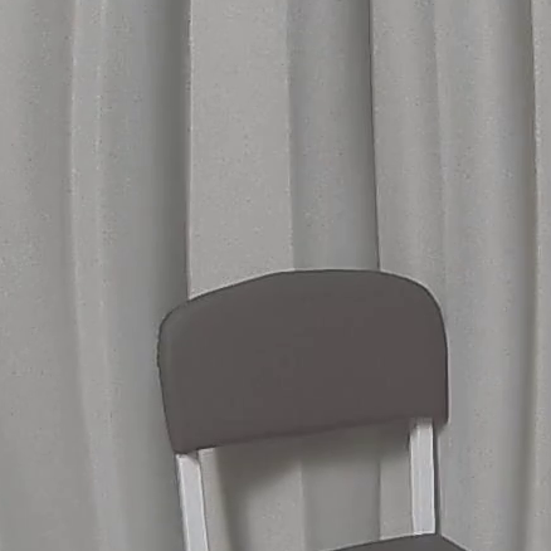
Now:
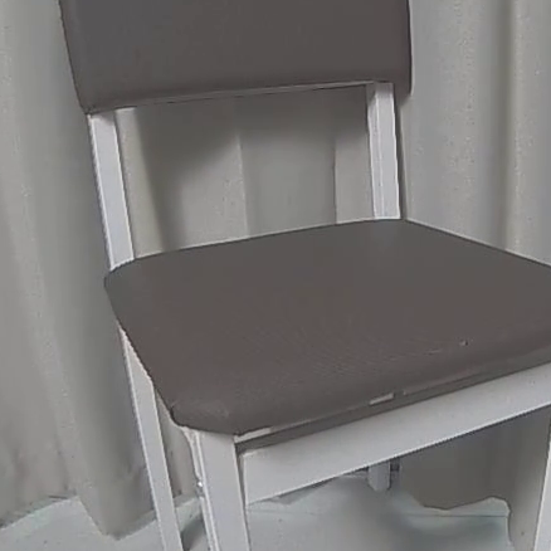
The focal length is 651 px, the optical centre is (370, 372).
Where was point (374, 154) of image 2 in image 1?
[414, 474]
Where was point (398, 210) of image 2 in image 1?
[432, 524]
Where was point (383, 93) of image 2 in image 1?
[423, 425]
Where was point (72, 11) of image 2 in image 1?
[167, 371]
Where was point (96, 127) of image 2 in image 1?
[183, 462]
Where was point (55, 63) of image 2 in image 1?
[148, 396]
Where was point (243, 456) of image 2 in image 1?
out of view
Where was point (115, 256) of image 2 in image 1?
out of view
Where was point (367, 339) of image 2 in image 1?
out of view
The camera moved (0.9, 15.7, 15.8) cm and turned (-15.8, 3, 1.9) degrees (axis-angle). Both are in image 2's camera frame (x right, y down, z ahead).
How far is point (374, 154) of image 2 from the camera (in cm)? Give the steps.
In image 1: (414, 474)
Lens distortion: too large to triangulate
Estimated depth ~ 79.9 cm
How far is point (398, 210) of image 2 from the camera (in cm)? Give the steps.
In image 1: (432, 524)
Lens distortion: small
With the camera's turn undone = (432, 524) rotated by (15.8, -3, -1.9) degrees = (398, 340)
Shift in y = 340 - 210 = 130 px
Pixels from centre = 340 - 372 = -32 px
Depth = (focal length * move down - pixels from centre * move ahead) / shift = (651 * 15.7 - (-32) * 15.8) / 130 = (10220.7 - (-505.6)) / 130 = 10726.3 / 130 = 82.5 cm
